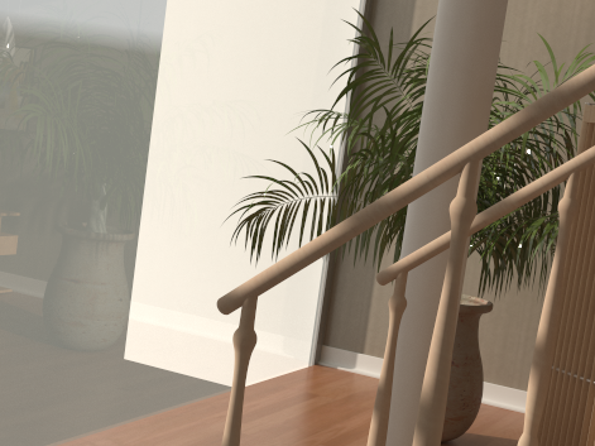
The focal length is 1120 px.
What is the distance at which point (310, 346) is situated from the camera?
7.06 metres

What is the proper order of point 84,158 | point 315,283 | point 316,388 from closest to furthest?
point 84,158 < point 316,388 < point 315,283

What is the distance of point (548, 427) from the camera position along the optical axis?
3402mm

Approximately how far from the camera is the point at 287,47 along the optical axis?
6114 millimetres

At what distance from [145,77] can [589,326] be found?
2.41 metres

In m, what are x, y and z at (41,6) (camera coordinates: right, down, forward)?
(-0.97, -0.82, 4.20)

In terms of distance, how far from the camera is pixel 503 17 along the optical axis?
3383mm

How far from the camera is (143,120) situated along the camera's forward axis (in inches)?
195

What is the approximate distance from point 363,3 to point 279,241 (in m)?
1.93

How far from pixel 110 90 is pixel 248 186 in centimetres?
142

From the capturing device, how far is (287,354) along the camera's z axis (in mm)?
6765

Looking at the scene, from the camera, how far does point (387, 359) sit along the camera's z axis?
319 centimetres

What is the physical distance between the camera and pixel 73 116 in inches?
177

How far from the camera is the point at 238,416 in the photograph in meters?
2.35

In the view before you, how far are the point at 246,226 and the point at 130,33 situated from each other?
4.26ft

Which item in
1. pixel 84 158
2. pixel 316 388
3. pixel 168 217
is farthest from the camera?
pixel 316 388

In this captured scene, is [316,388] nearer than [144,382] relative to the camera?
No

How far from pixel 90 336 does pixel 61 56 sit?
124 cm

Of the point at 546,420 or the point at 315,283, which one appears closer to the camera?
the point at 546,420

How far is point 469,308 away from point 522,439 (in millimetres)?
2487

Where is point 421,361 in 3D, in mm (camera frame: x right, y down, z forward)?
(373, 421, 3415)

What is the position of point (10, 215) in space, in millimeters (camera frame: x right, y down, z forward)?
(-1097, -30, 4223)

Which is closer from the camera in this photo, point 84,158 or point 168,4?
point 84,158
